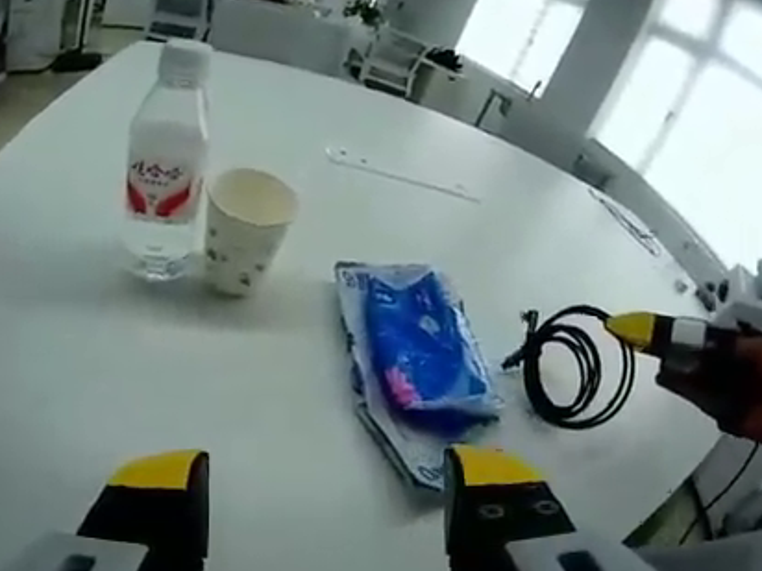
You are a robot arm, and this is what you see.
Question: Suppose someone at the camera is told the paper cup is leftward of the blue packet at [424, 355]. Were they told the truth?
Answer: yes

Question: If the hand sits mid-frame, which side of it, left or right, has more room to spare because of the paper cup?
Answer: right

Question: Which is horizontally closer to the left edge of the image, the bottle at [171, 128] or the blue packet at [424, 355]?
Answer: the bottle

